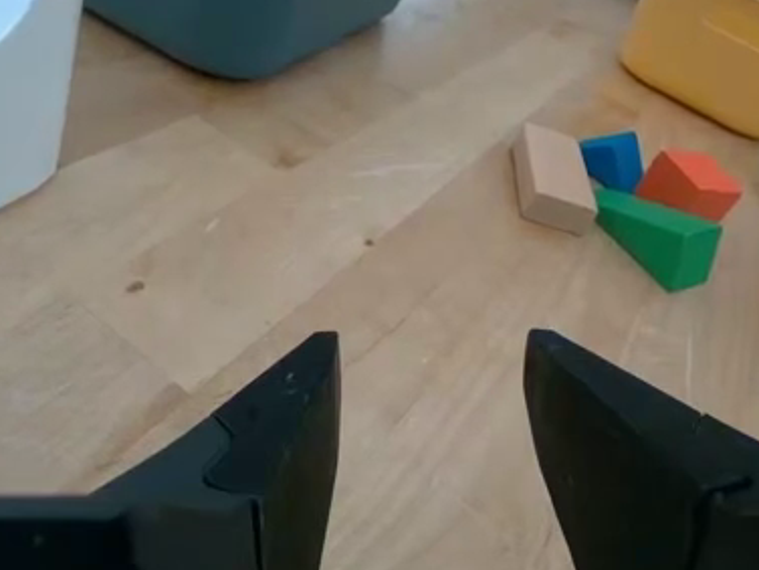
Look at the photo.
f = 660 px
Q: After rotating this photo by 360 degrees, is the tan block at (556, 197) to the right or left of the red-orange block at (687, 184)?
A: Left
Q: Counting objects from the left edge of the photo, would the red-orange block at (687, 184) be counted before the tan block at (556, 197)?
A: No
